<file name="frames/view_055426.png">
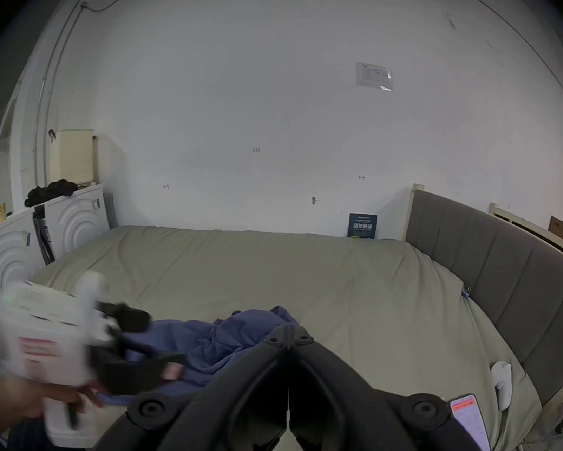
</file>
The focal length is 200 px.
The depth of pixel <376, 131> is 993 millimeters.
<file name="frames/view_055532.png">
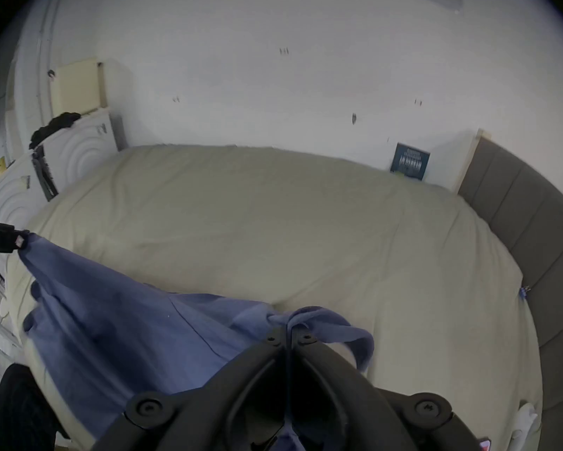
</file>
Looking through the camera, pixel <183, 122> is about 1014 millimeters away.
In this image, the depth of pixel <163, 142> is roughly 1132 millimeters.
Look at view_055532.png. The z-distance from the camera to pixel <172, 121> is 1028 millimeters.
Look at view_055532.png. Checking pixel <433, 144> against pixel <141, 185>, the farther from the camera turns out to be pixel <433, 144>.
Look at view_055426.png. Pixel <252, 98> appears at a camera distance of 1016 millimeters.
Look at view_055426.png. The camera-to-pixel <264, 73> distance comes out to 961 millimeters.
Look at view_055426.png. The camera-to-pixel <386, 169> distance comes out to 1050 millimeters.
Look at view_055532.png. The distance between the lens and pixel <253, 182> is 601 millimeters.
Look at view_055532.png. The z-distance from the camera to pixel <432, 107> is 622 millimeters.
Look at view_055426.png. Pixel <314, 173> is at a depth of 1111 millimeters.
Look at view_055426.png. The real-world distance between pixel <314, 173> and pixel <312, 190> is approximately 101 millimeters.
